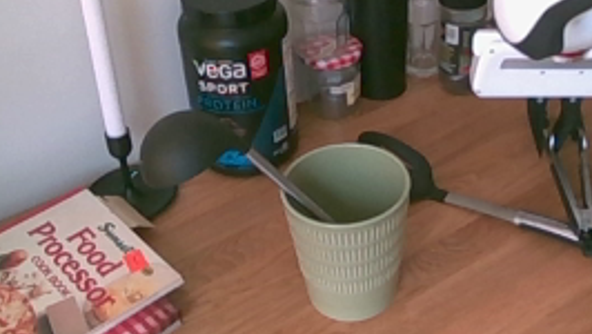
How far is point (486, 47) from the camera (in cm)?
97.5
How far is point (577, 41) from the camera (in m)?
0.812
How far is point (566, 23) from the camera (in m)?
0.772
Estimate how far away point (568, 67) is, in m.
0.990
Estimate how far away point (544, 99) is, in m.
1.021
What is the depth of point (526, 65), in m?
0.989
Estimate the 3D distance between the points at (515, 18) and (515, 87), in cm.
21.0
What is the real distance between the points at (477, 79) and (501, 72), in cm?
2.8
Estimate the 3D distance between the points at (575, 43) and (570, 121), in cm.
24.6
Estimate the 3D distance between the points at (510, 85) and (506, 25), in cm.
19.3
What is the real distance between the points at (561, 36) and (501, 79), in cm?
20.5
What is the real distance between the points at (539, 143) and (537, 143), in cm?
0.3
